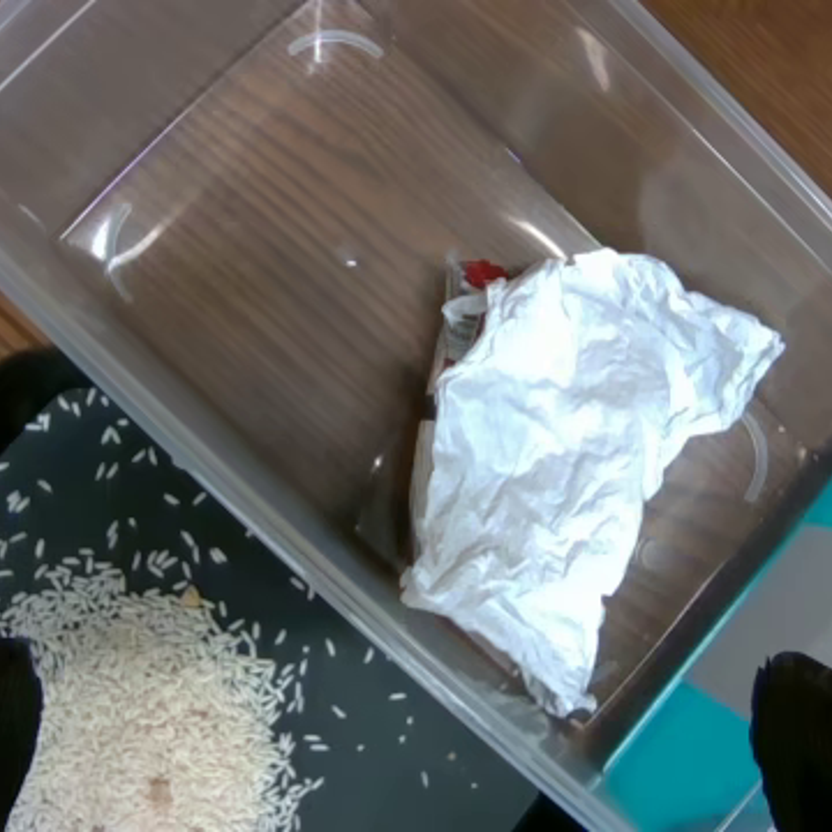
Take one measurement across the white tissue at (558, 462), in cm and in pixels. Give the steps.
Real size ≈ 8.0 cm
Opposite edges: (434, 397), (643, 507)
Size in pixels = √((643 - 434)² + (507 - 397)²) = 236 px
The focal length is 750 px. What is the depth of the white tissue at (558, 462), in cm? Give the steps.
Depth = focal length × real size / size in pixels = 750 × 8.0 / 236 = 25.4 cm
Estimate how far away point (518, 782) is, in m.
0.302
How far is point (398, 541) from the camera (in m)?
0.303
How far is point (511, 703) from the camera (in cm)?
24.4
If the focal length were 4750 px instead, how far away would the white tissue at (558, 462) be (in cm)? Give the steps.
Depth = focal length × real size / size in pixels = 4750 × 8.0 / 236 = 161.0 cm
